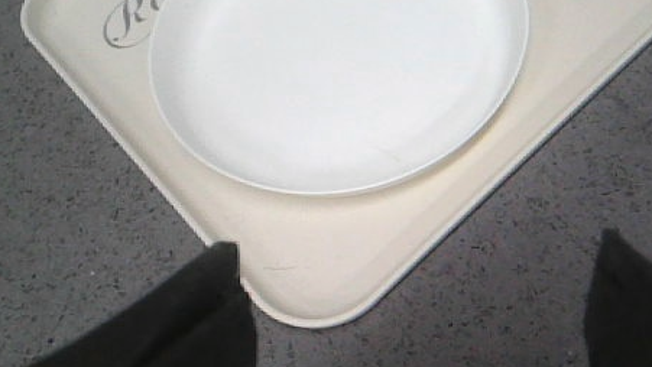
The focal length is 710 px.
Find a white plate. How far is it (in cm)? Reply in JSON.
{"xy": [340, 41], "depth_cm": 36.4}
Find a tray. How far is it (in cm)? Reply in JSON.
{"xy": [320, 257], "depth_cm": 30.5}
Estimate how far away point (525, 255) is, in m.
0.297
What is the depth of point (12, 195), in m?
0.338
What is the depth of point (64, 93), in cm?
36.7
